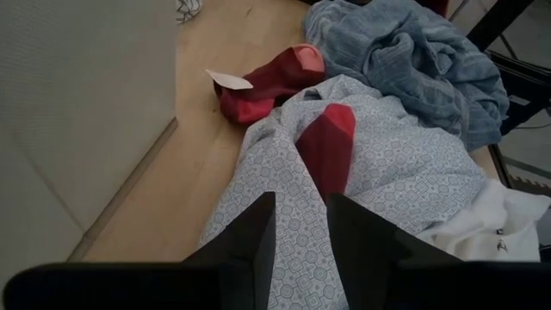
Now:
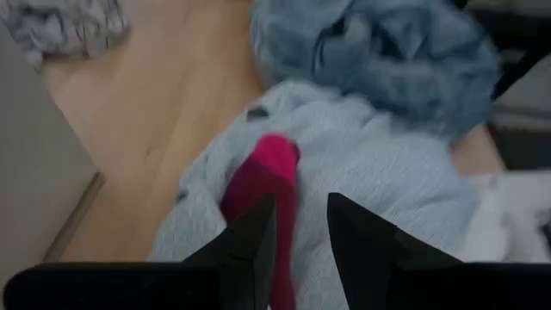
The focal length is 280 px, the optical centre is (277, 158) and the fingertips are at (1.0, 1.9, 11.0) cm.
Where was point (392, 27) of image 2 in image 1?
[430, 48]
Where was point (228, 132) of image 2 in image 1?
[291, 102]
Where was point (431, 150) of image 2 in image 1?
[455, 140]
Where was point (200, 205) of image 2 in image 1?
[284, 141]
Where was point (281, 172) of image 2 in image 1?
[345, 130]
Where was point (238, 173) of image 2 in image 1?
[312, 125]
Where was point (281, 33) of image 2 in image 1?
[340, 36]
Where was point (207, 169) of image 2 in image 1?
[282, 119]
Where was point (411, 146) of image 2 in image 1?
[440, 135]
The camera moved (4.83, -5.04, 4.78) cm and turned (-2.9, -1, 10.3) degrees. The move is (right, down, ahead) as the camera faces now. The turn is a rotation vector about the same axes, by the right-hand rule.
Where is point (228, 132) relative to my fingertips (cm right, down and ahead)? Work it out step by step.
Match in image 1: (291, 102)
Lens distortion: small
With the camera's turn undone = (291, 102) rotated by (2.9, 1, -10.3) degrees = (284, 85)
Shift in x = 284 - 228 = 56 px
Pixels from centre = 284 - 277 = 7 px
Depth = (focal length * move right - pixels from centre * move ahead) / shift = (280 * 4.83 - 7 * 4.78) / 56 = (1352.4 - 33.46) / 56 = 1318.94 / 56 = 23.6 cm
Right of the camera = (x - centre x) * depth / focal length = (228 - 277) * 23.6 / 280 = -4.1 cm
Down from the camera = (y - centre y) * depth / focal length = (132 - 158) * 23.6 / 280 = -2.2 cm
Offset = (right, down, depth) - fingertips = (-4.1, -2.2, 23.6) - (1.0, 1.9, 11.0) = (-5.1, -4.1, 12.6) cm
Would closing now pinch that exact spot? no
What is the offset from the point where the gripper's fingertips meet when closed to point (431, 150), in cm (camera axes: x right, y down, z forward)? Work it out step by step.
Match in image 1: (455, 140)
Lens distortion: small
With the camera's turn undone = (455, 140) rotated by (2.9, 1, -10.3) degrees = (456, 93)
Shift in y = 93 - 150 = -57 px
Pixels from centre = 93 - 158 = -65 px
Depth = (focal length * move down - pixels from centre * move ahead) / shift = (280 * (-5.04) - (-65) * 4.78) / (-57) = (-1411.2 - (-310.7)) / (-57) = -1100.5 / (-57) = 19.3 cm
Right of the camera = (x - centre x) * depth / focal length = (431 - 277) * 19.3 / 280 = 10.6 cm
Down from the camera = (y - centre y) * depth / focal length = (150 - 158) * 19.3 / 280 = -0.6 cm
Offset = (right, down, depth) - fingertips = (10.6, -0.6, 19.3) - (1.0, 1.9, 11.0) = (9.6, -2.5, 8.3) cm
Would closing now pinch that exact spot? no
